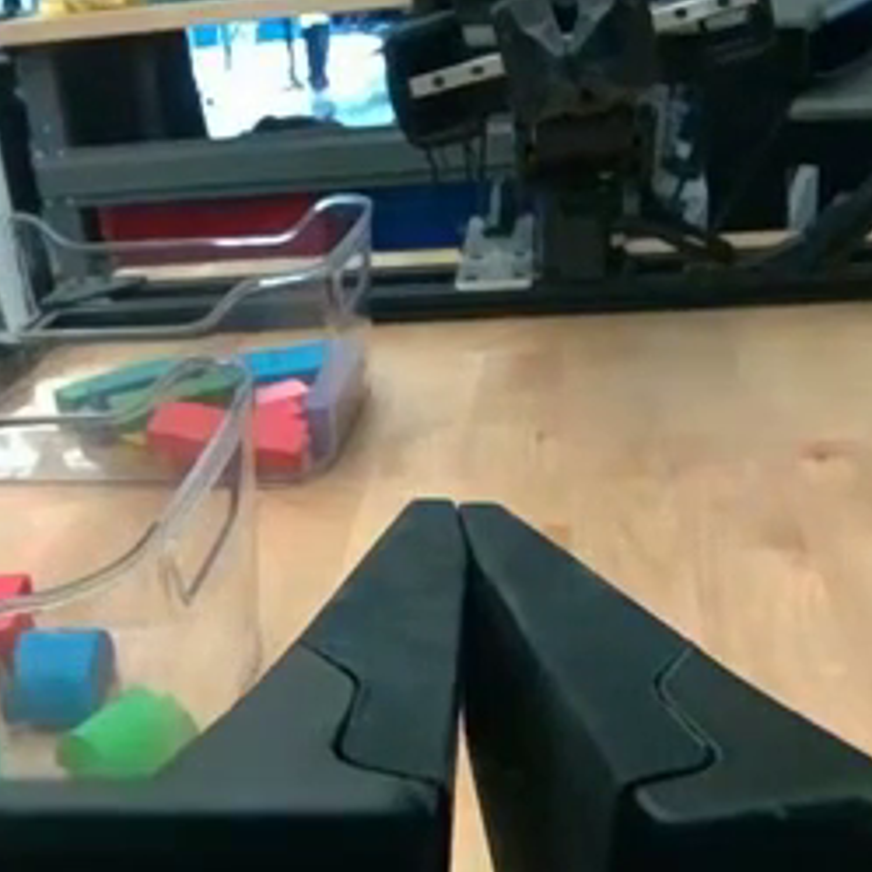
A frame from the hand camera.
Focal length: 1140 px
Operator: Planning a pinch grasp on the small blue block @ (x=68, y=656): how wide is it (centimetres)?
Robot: Around 2.7 cm
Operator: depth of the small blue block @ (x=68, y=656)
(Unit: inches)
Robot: Around 12.0 in
